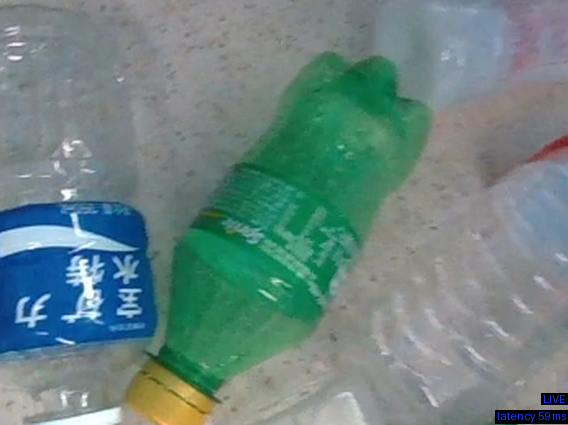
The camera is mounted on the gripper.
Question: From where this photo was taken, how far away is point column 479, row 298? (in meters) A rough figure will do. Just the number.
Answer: 0.26

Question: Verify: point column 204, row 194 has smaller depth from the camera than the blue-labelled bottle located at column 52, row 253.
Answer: No

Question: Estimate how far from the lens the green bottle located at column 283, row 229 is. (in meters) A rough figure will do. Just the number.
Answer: 0.22

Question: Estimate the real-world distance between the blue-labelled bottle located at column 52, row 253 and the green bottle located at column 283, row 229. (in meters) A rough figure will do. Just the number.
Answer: 0.08

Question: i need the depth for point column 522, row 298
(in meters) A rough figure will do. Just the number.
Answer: 0.25

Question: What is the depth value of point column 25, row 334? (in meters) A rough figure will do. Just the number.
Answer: 0.19

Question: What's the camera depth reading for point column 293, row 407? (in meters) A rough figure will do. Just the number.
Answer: 0.22

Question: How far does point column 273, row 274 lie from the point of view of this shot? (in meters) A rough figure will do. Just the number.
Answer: 0.22

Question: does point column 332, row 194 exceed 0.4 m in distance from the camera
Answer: No

